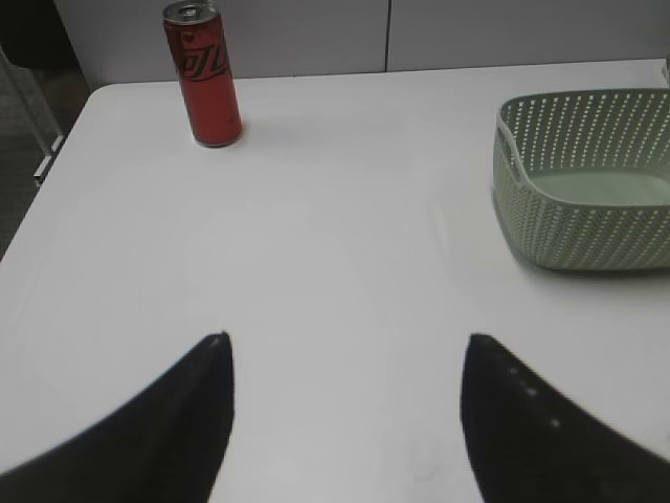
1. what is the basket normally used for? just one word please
storage
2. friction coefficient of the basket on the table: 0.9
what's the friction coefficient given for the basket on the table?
0.9
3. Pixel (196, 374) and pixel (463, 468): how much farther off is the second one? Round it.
24 centimeters
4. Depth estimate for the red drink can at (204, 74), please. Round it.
51 centimeters
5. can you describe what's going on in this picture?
a white tabletop fills most of the view, with a tall red can near the back left and a grey-green woven-look basket on the right. two dark, blurry gripper fingers reach in from the bottom corners, and there's a grey panel behind the table.
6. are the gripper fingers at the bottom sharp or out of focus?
blurry and out of focus
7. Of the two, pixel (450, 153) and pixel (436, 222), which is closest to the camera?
pixel (436, 222)
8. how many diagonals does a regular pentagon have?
a regular pentagon has five diagonals.
